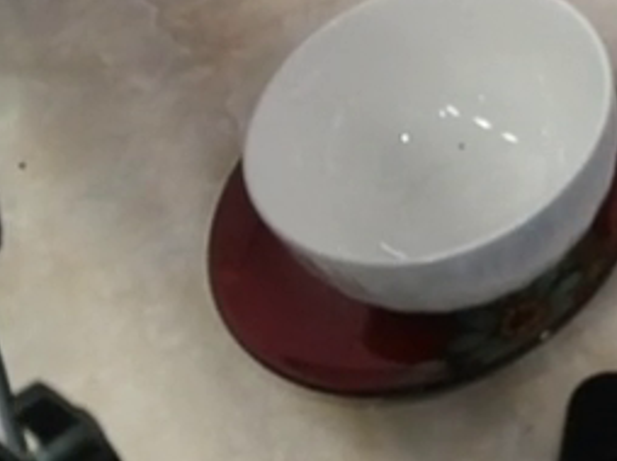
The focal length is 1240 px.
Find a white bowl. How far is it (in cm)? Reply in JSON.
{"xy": [433, 141], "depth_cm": 42.9}
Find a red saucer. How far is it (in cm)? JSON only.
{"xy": [331, 343], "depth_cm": 39.9}
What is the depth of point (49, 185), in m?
0.523
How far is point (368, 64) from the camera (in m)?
0.420
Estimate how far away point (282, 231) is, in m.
0.364
